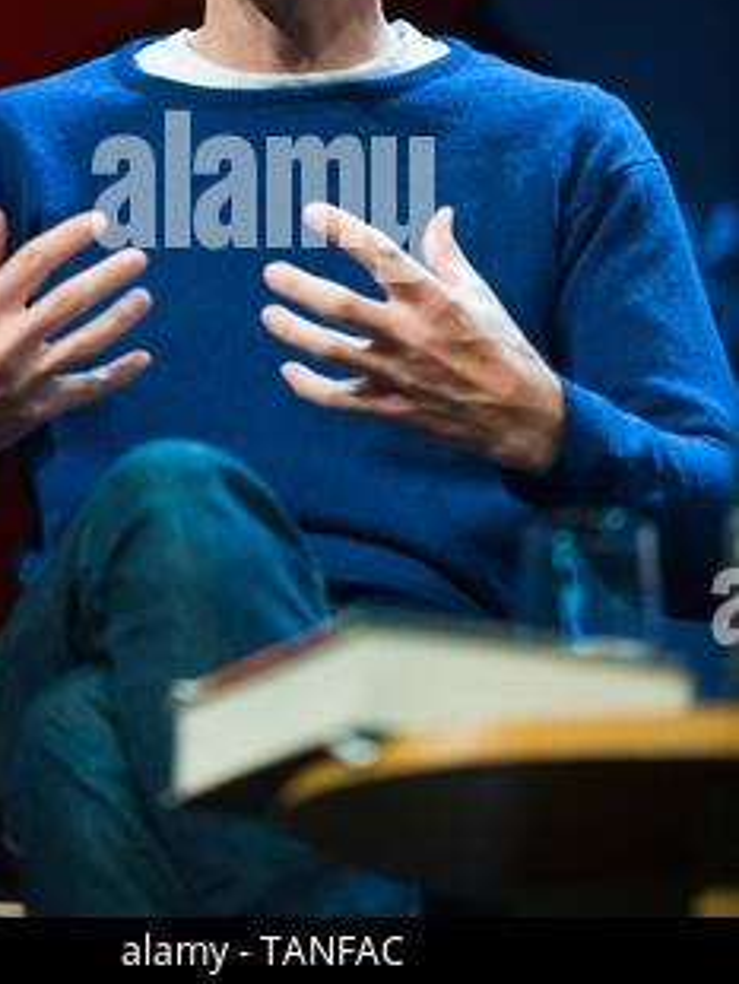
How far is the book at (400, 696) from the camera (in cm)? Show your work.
Edge pixels: (170, 796), (693, 679)
Real size: about 30.3 cm
Size in pixels = sqrt((693 - 170)^2 + (796 - 679)^2) = 536 px
Focal length: about 8260 px
Depth = focal length * real size / size in pixels = 8260 * 30.3 / 536 = 466.9 cm
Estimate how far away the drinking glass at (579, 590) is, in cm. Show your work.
Edge pixels: (516, 589), (662, 588)
Real size: about 8.5 cm
Size in pixels = sqrt((662 - 516)^2 + (589 - 588)^2) = 146 px
Depth = focal length * real size / size in pixels = 8260 * 8.5 / 146 = 480.9 cm
